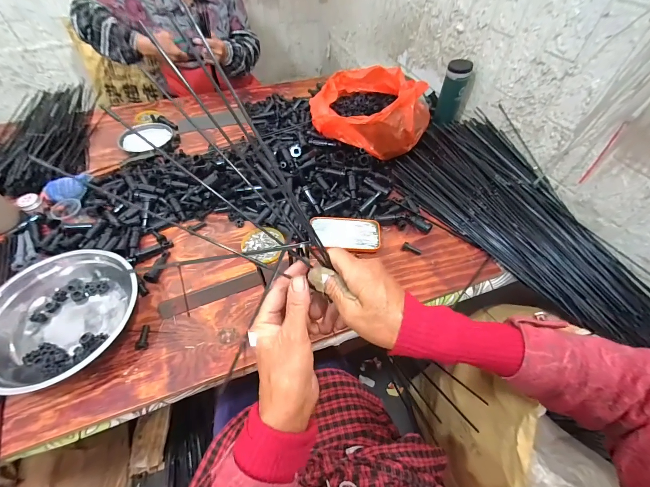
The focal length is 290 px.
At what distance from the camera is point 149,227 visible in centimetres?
61.1

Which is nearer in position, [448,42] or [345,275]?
[345,275]

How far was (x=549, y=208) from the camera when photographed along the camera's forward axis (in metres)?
0.614

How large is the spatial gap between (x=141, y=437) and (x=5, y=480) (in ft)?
1.206

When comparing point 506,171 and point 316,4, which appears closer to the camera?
point 506,171

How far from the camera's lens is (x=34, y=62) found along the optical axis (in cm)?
142.8

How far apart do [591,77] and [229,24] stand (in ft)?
3.946

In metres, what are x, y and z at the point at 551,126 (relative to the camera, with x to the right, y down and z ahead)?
(0.490, -0.254, 0.634)

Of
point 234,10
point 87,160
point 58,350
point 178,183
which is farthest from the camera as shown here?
point 234,10

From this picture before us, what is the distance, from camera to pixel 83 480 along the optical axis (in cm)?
75.9

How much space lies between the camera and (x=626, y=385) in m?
0.236

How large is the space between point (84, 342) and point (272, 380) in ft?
1.252

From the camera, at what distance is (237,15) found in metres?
1.166

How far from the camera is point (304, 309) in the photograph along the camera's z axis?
0.289m

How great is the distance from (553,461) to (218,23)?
5.442ft

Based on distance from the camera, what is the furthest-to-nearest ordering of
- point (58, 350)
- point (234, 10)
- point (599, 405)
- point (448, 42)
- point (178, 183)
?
point (234, 10)
point (448, 42)
point (178, 183)
point (58, 350)
point (599, 405)

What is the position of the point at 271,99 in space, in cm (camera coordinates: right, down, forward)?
(-17.6, -47.1, 95.7)

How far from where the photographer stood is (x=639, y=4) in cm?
45.7

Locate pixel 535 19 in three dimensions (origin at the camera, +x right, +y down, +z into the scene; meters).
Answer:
(0.435, -0.464, 0.605)

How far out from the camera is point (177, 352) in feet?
1.538

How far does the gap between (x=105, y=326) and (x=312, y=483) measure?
16.57 inches

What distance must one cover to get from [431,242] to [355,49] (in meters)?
1.182

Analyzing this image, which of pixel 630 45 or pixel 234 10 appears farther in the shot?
pixel 234 10
